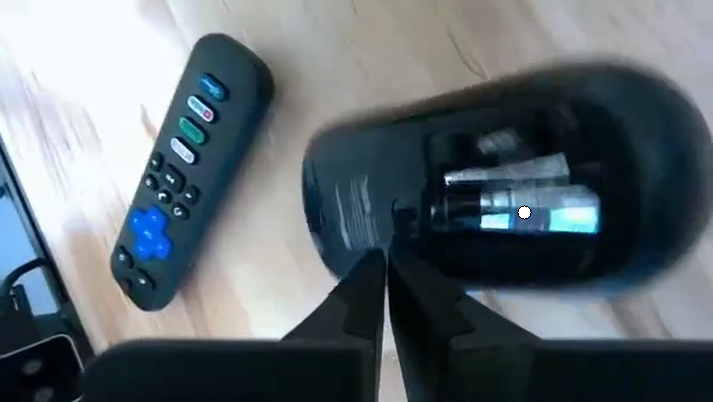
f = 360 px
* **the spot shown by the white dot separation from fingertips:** 4.0 cm
